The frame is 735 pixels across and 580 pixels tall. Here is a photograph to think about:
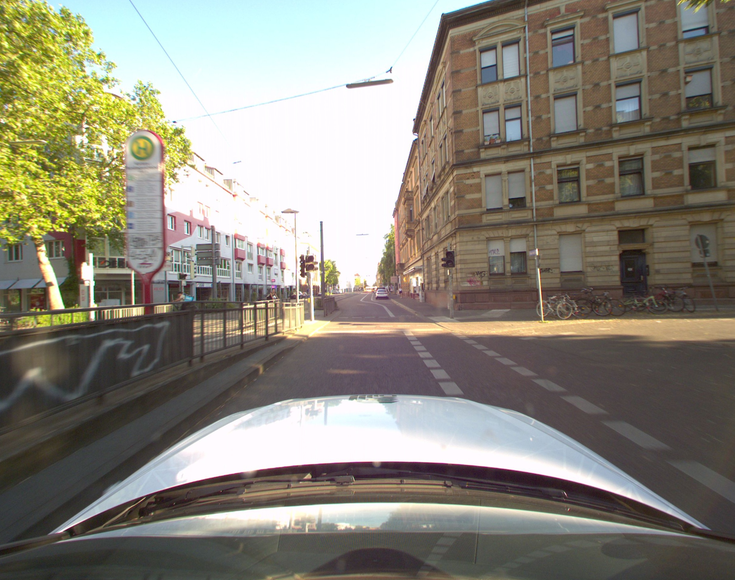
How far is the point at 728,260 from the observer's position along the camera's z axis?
13585mm

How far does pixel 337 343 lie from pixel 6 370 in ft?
20.0

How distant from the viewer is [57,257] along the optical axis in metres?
23.7

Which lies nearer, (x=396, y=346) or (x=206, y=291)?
(x=396, y=346)

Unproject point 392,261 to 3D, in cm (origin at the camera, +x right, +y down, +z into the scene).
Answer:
(602, -667, 6955)

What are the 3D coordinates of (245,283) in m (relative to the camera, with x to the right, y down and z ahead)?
(-18.78, -1.00, 45.48)

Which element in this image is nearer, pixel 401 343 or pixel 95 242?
pixel 401 343

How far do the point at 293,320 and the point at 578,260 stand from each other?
49.7ft

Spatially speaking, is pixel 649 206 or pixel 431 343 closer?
pixel 431 343

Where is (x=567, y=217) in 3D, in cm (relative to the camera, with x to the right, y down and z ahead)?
(1052, -375, 1524)

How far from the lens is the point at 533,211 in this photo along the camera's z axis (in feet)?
52.2

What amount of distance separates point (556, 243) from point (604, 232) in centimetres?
220

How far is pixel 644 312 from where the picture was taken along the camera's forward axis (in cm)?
1219

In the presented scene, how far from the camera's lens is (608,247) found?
1492 centimetres

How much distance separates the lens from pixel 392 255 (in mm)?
65131

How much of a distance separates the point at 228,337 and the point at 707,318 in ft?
48.5

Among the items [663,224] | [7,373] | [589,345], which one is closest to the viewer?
[7,373]

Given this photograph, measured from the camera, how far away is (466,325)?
10881 millimetres

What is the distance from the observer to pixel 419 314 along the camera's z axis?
16728mm

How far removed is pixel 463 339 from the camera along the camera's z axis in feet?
26.1

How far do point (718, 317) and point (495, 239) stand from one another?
9.05 metres

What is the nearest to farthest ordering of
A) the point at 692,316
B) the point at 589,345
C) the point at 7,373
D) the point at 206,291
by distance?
1. the point at 7,373
2. the point at 589,345
3. the point at 692,316
4. the point at 206,291

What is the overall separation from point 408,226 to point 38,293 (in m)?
34.0
